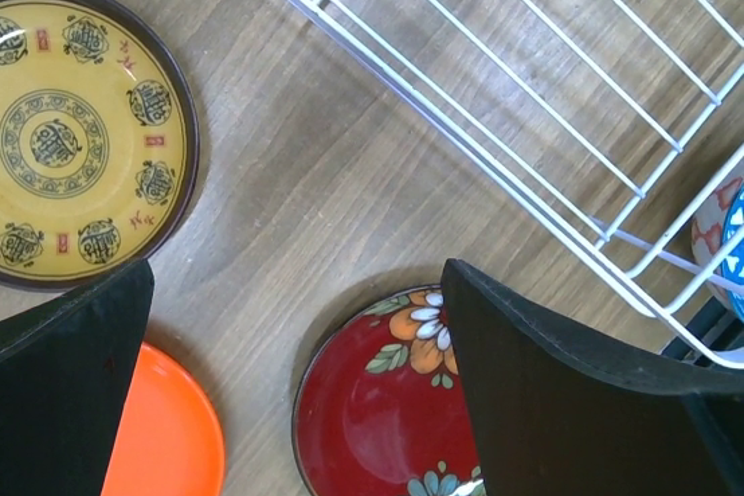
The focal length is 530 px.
red floral plate visible ... Yep
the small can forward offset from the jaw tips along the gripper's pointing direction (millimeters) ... Not in this picture
